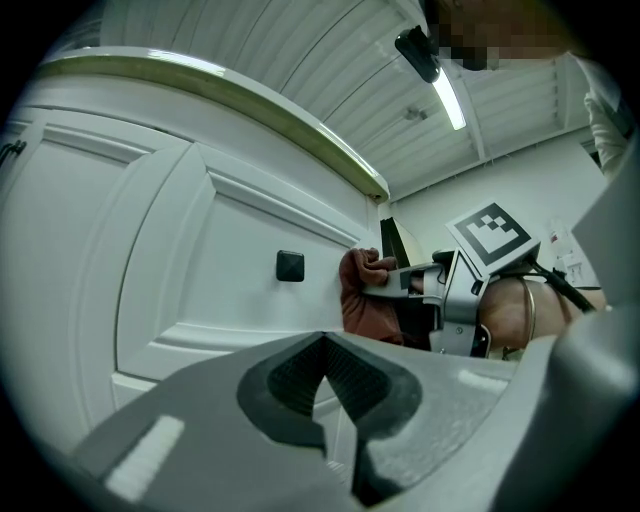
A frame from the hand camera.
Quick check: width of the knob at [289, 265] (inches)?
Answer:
1.1 inches
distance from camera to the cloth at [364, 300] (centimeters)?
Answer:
The depth is 18.9 centimeters.
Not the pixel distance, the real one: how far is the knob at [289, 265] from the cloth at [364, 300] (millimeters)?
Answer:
I get 109 millimeters.
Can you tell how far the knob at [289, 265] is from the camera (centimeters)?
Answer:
It's 14.8 centimeters away.
